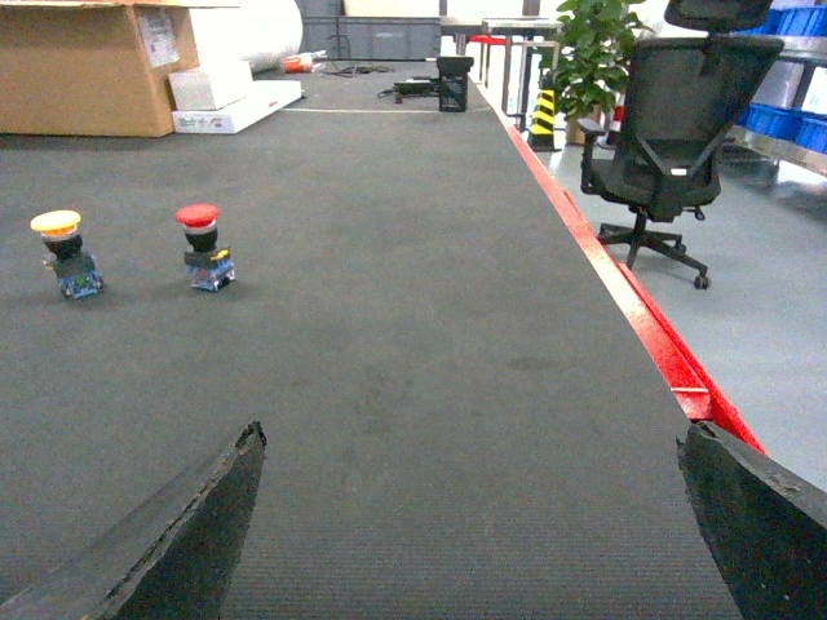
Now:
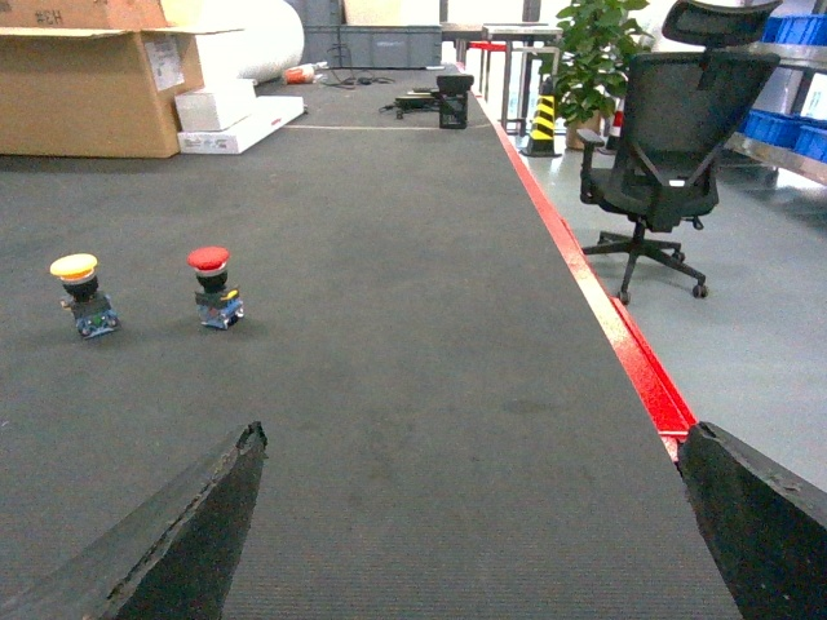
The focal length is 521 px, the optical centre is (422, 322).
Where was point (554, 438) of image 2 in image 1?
[561, 394]
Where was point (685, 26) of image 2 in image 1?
[687, 11]
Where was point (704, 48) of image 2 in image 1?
[707, 33]
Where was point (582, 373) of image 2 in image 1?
[588, 333]
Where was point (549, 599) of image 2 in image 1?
[558, 552]
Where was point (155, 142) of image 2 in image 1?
[148, 121]
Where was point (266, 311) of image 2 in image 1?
[259, 275]
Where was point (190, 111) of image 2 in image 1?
[184, 89]
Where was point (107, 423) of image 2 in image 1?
[88, 379]
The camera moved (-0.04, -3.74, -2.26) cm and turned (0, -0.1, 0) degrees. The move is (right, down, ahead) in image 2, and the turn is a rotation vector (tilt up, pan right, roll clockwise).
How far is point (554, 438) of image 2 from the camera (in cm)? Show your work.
Match in image 1: (561, 394)
Lens distortion: small
With the camera's turn undone = (561, 394) rotated by (0, 0.1, 0) degrees = (562, 394)
Disparity in y = 394 − 438 = -44 px
Pixels from centre = 394 − 322 = 72 px
Depth = (focal length × move down − pixels from centre × move ahead) ÷ disparity = (521 × (-3.74) − 72 × (-2.26)) ÷ (-44) = (-1948.54 − (-162.72)) ÷ (-44) = -1785.82 ÷ (-44) = 40.6 cm
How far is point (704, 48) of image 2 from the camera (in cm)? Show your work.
Match in image 1: (707, 33)
Lens distortion: small
With the camera's turn undone = (707, 33) rotated by (0, 0.1, 0) degrees = (708, 33)
Disparity in y = 33 − 48 = -15 px
Pixels from centre = 33 − 322 = -289 px
Depth = (focal length × move down − pixels from centre × move ahead) ÷ disparity = (521 × (-3.74) − (-289) × (-2.26)) ÷ (-15) = (-1948.54 − 653.14) ÷ (-15) = -2601.68 ÷ (-15) = 173.4 cm
